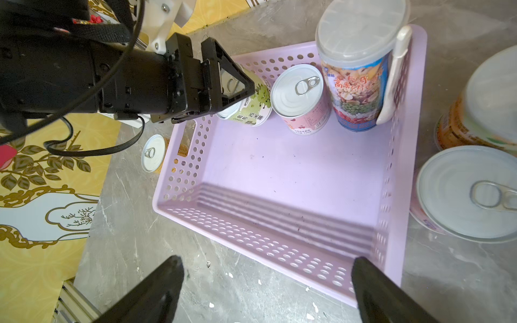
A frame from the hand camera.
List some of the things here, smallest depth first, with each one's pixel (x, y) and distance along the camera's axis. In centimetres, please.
- tall can with lid: [355, 39], 14.2 cm
- pink tin can: [297, 96], 24.9 cm
- purple plastic basket: [303, 208], 27.1 cm
- tall can with lid: [254, 110], 27.4 cm
- tall can with lid: [153, 152], 37.1 cm

